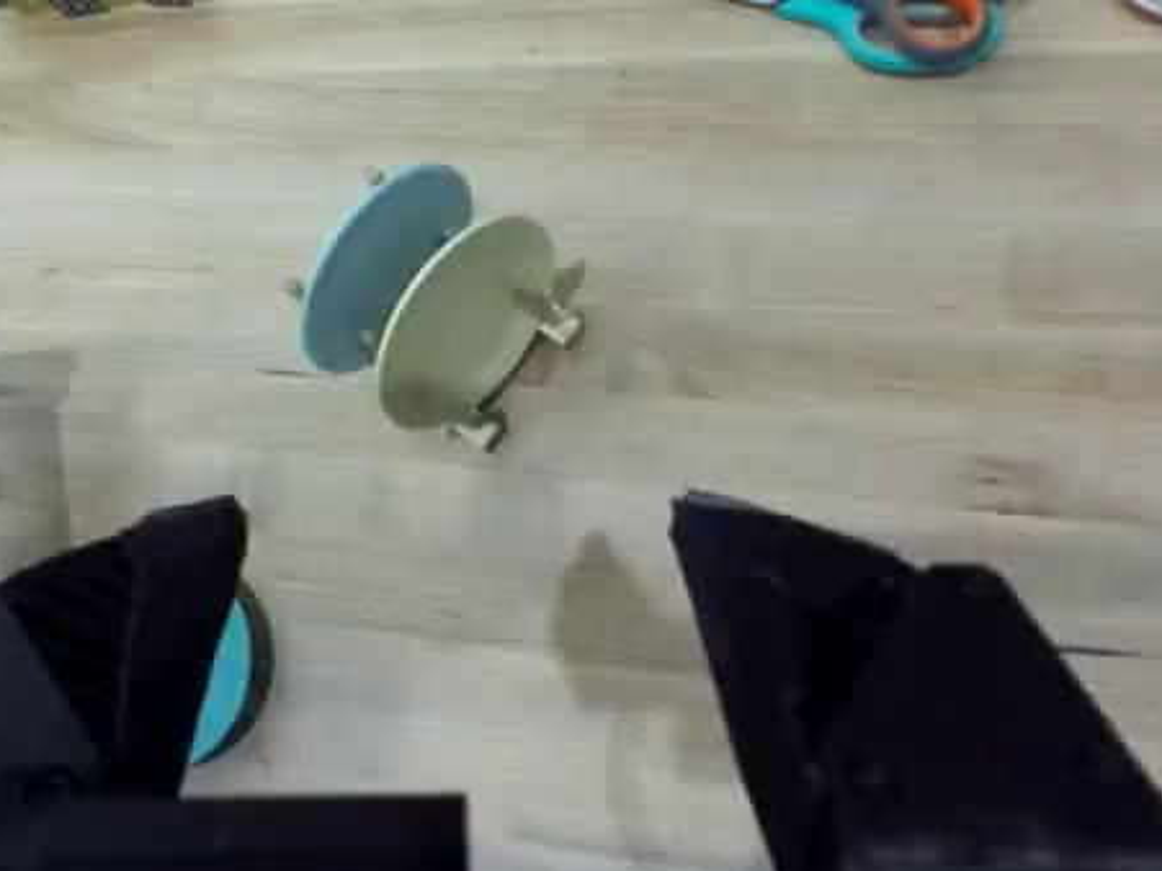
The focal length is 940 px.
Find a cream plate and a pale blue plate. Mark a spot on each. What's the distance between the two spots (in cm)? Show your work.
Cream plate: pixel (465, 315), depth ≈ 43.7 cm
Pale blue plate: pixel (385, 253), depth ≈ 42.6 cm
Gap across the image ≈ 4.5 cm
Depth gap = 43.7 − 42.6 = 1.1 cm
Straight-line distance = √(gap across the image² + depth gap²) = √(4.5² + 1.1²) = 4.6 cm
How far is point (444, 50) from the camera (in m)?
0.542
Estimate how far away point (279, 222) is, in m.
0.551
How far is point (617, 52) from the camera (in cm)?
51.5
